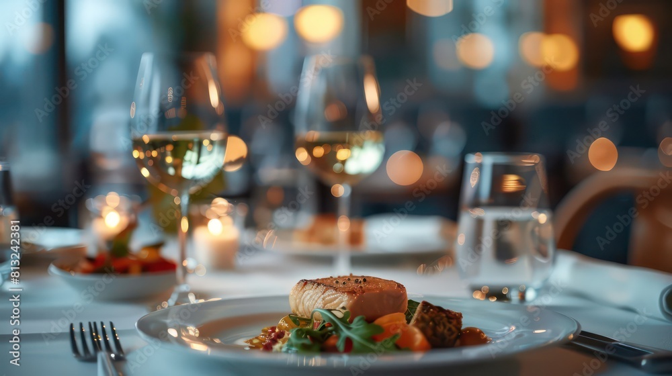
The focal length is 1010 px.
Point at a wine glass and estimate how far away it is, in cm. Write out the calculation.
Pixel: (179, 135)
Endpoints: (177, 54), (183, 302)
Apparent span = sqrt((183 - 177)^2 + (302 - 54)^2) = 248 px
True span: about 20.6 cm
Distance from the camera = focal length * true span / apparent span = 1010 * 20.6 / 248 = 83.9 cm
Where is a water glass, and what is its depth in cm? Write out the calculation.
Pixel: (505, 227)
Endpoints: (504, 153), (505, 299)
Apparent span = sqrt((505 - 504)^2 + (299 - 153)^2) = 146 px
True span: about 12.0 cm
Distance from the camera = focal length * true span / apparent span = 1010 * 12.0 / 146 = 83.0 cm
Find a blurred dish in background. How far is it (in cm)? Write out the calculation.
Pixel: (365, 237)
Endpoints: (250, 241), (455, 233)
Apparent span = sqrt((455 - 250)^2 + (241 - 233)^2) = 205 px
True span: about 23.5 cm
Distance from the camera = focal length * true span / apparent span = 1010 * 23.5 / 205 = 115.8 cm
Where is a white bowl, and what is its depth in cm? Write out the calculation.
Pixel: (113, 283)
Endpoints: (50, 273), (171, 288)
Apparent span = sqrt((171 - 50)^2 + (288 - 273)^2) = 122 px
True span: about 10.1 cm
Distance from the camera = focal length * true span / apparent span = 1010 * 10.1 / 122 = 83.6 cm
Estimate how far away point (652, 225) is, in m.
1.302
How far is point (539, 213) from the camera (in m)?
0.830
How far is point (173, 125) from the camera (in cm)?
83.4
